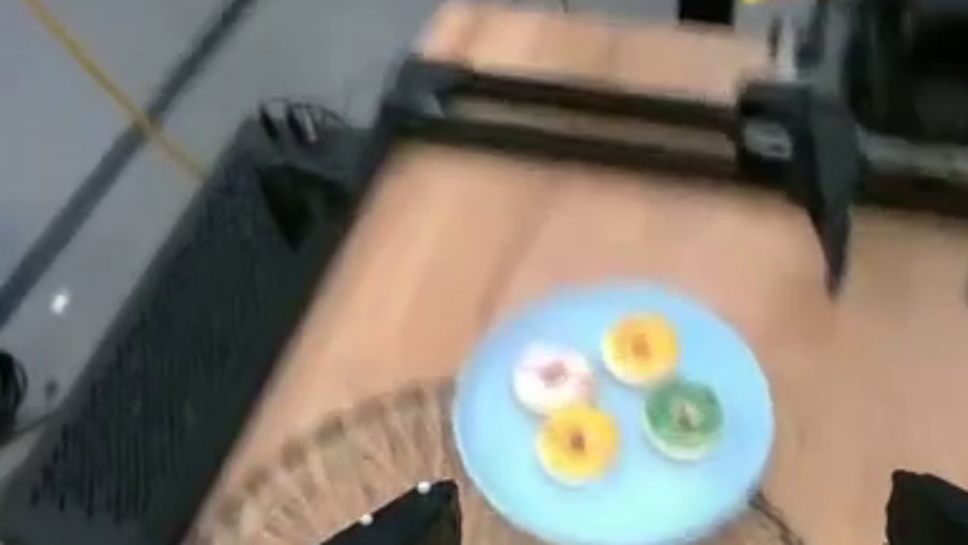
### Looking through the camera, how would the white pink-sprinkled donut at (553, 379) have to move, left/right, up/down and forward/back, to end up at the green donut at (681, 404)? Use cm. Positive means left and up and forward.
[-7.4, -1.4, -1.3]

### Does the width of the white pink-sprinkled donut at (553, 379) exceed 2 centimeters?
Yes.

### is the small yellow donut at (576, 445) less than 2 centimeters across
No.

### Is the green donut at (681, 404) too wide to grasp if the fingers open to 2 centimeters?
Yes.

